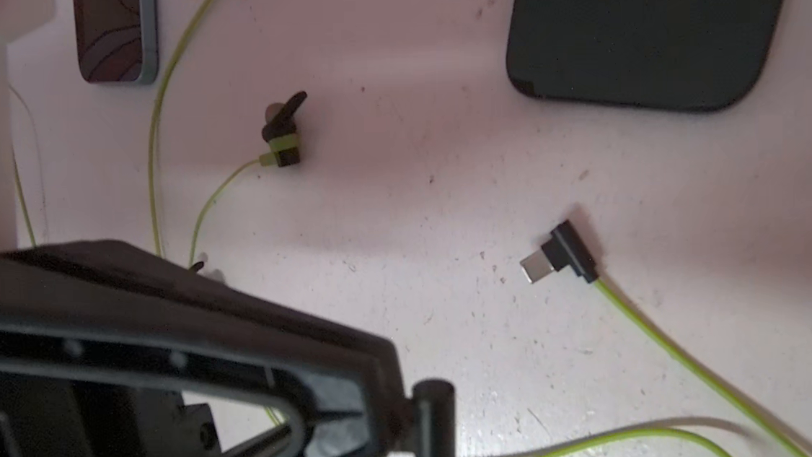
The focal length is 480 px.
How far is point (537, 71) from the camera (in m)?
0.156
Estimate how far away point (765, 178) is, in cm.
13.3
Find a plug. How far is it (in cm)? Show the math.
Location: (562, 253)
Edge pixels: (530, 281), (586, 246)
Apparent size = sqrt((586 - 530)^2 + (281 - 246)^2) = 66 px
Physical size ≈ 2.2 cm
Distance = focal length * physical size / apparent size = 480 * 2.2 / 66 = 16.0 cm
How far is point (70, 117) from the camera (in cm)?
31.8
